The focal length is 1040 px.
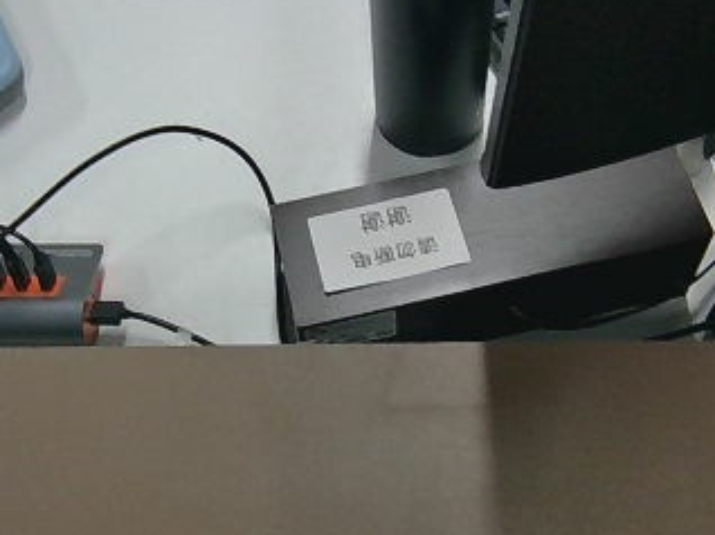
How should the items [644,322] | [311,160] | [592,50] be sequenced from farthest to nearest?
[311,160], [644,322], [592,50]

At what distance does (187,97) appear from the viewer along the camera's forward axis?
2.333ft

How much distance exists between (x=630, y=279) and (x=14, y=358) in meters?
0.33

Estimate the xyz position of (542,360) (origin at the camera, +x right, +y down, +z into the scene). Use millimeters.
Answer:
(86, 44, 483)

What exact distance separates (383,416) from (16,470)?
17.0cm

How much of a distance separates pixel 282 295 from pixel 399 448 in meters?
0.18

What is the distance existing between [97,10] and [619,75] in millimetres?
448

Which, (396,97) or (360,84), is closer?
(396,97)

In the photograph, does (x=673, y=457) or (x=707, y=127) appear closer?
(x=673, y=457)

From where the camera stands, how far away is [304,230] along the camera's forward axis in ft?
1.87

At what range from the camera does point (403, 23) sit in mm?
583

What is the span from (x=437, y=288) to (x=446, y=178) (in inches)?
2.82

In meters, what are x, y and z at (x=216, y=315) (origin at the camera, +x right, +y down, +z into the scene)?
(-0.085, 0.029, 0.624)

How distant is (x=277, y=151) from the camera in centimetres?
68.4

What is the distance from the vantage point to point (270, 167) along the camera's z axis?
0.68m

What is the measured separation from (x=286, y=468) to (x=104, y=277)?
0.23 metres

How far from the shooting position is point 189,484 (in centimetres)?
46.3

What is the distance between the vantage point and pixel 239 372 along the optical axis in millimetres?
489

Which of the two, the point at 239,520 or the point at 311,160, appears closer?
the point at 239,520

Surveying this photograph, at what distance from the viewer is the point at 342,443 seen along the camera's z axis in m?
0.47

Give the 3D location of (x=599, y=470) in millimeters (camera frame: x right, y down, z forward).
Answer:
(106, 90, 456)

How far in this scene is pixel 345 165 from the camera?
0.68 metres

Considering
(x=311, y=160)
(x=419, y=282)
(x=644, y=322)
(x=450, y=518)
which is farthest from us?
(x=311, y=160)
